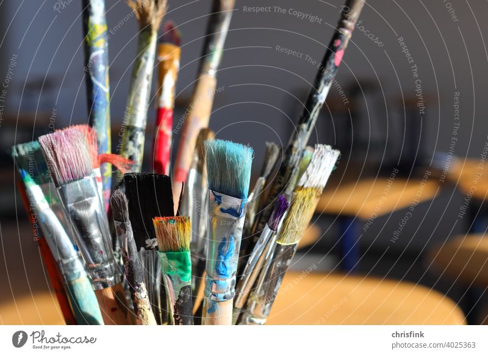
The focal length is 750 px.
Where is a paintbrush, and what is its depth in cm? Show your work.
Position in the image: (86, 219)
Edge pixels: (59, 133), (119, 323)
Size in pixels = sqrt((119 - 59)^2 + (323 - 133)^2) = 199 px
Physical size: about 10.4 cm
Distance from the camera = focal length * physical size / size in pixels = 750 * 10.4 / 199 = 39.2 cm
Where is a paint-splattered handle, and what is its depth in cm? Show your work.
Position in the image: (49, 262)
Edge pixels: (18, 182), (72, 324)
Size in pixels = sqrt((72 - 18)^2 + (324 - 182)^2) = 152 px
Physical size: about 8.5 cm
Distance from the camera = focal length * physical size / size in pixels = 750 * 8.5 / 152 = 41.9 cm
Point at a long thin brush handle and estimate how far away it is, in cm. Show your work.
Position in the image: (139, 97)
Edge pixels: (131, 169), (148, 25)
Size in pixels = sqrt((148 - 131)^2 + (169 - 25)^2) = 145 px
Physical size: about 8.1 cm
Distance from the camera = focal length * physical size / size in pixels = 750 * 8.1 / 145 = 41.9 cm
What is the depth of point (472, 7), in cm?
47.0
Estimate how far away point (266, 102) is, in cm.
52.5
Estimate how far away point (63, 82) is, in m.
0.506
